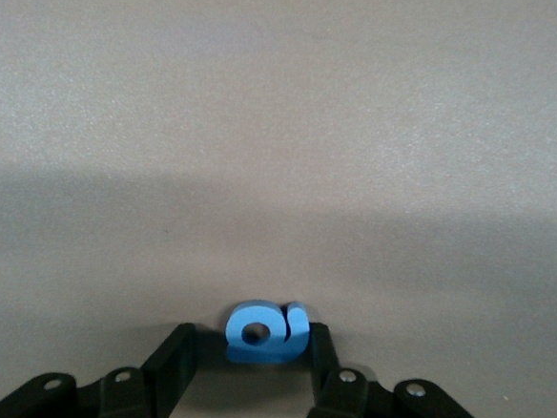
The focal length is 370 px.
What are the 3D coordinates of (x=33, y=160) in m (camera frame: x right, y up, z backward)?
(-0.096, 0.019, -0.143)

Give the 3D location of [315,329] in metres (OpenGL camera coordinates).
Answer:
(0.015, -0.048, -0.148)

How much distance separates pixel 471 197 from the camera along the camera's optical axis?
5.90 inches

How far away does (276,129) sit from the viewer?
0.145 m

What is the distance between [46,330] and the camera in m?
0.148

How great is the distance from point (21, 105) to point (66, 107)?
17mm

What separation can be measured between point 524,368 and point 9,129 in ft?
0.761

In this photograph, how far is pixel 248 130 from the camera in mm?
145

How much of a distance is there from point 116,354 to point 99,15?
0.440ft

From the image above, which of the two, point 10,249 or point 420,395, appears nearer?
point 420,395

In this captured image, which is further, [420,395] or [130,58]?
[130,58]

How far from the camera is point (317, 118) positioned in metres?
0.146

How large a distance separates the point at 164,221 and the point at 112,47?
7.0 cm

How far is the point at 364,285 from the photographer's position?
0.496ft

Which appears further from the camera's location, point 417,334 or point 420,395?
point 417,334

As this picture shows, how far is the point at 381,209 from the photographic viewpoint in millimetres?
149

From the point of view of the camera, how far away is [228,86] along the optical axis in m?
0.144

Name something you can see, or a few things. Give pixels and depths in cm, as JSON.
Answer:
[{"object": "light blue rounded lowercase letter", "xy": [266, 330], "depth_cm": 15.0}]
